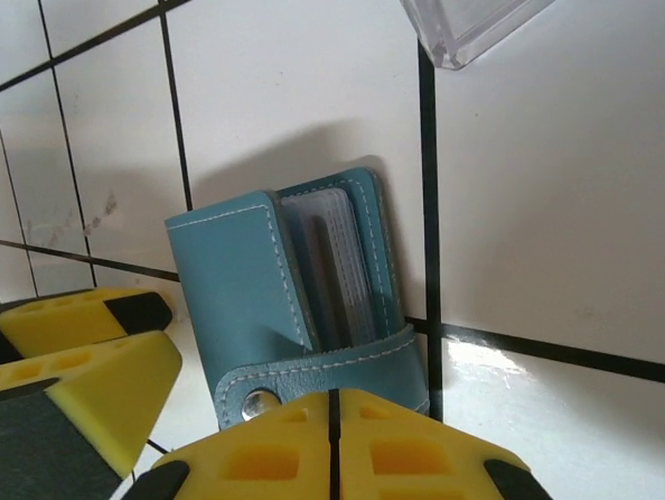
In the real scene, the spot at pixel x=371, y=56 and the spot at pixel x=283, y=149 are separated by 4cm, point to point.
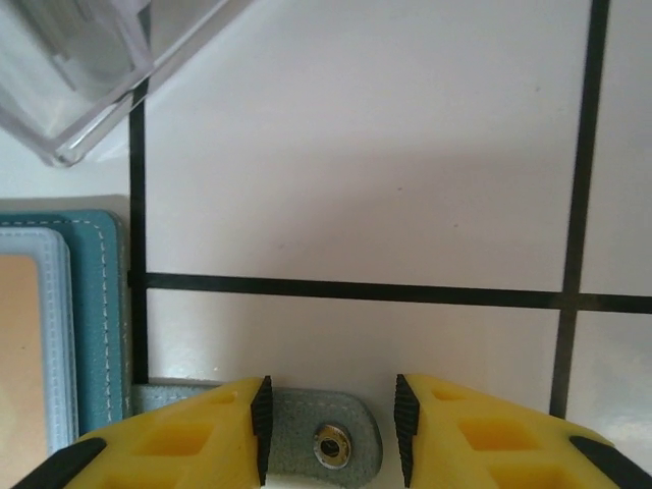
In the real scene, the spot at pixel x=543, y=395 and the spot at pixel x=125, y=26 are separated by 13cm, point to point.
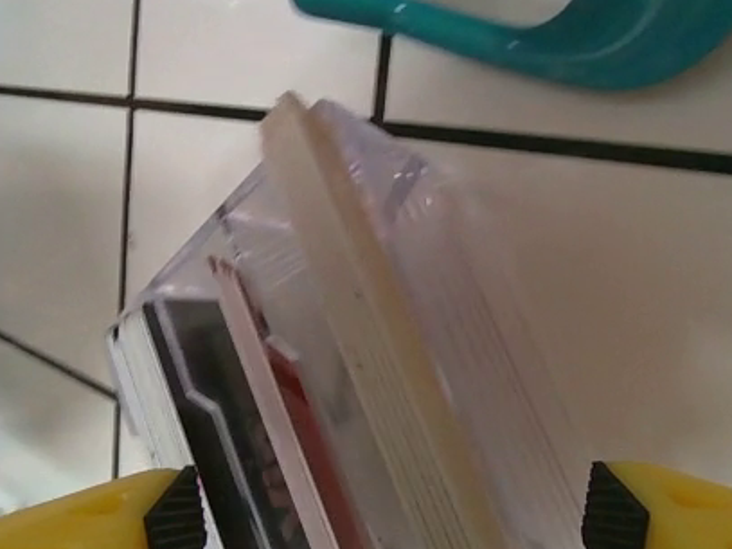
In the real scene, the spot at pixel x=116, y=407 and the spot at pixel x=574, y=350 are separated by 17cm, point to point.
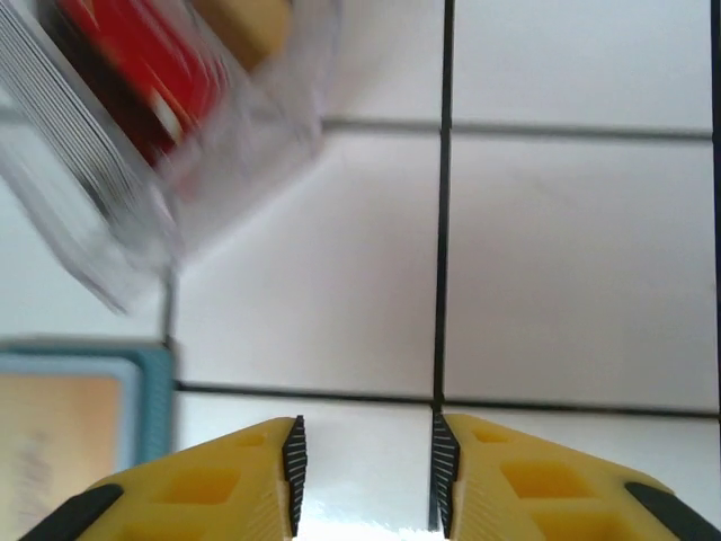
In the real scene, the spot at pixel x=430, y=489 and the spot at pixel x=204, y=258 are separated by 12cm, point to point.
